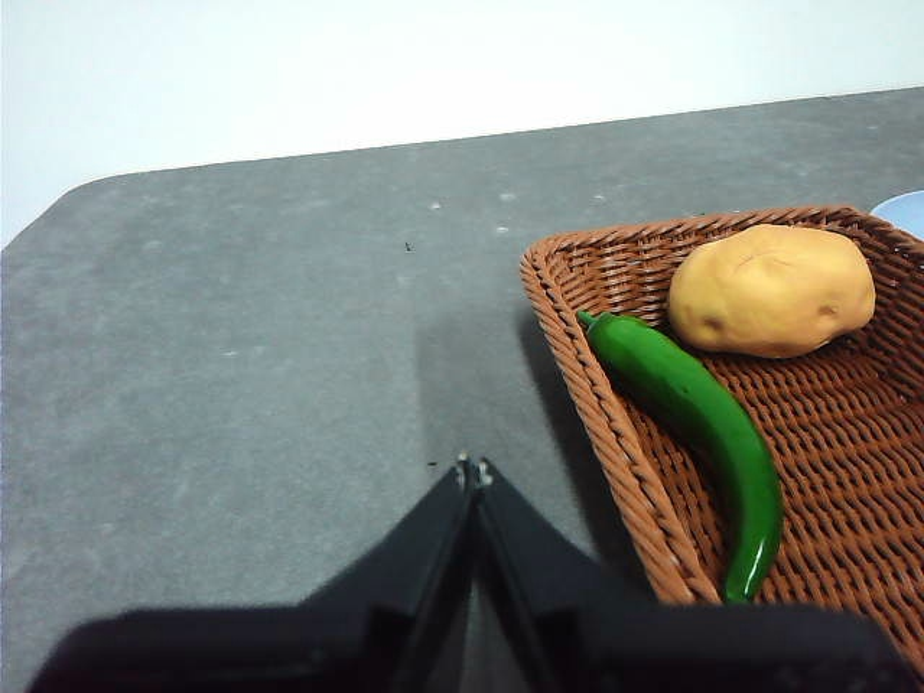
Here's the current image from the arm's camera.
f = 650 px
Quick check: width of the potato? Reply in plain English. A gripper closing on the potato needs an opening of about 6.4 cm.
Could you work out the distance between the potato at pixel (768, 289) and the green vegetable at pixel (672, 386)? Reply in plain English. The distance of the potato at pixel (768, 289) from the green vegetable at pixel (672, 386) is about 7.0 cm.
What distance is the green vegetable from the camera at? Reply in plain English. The green vegetable appears at a camera distance of 27.7 cm.
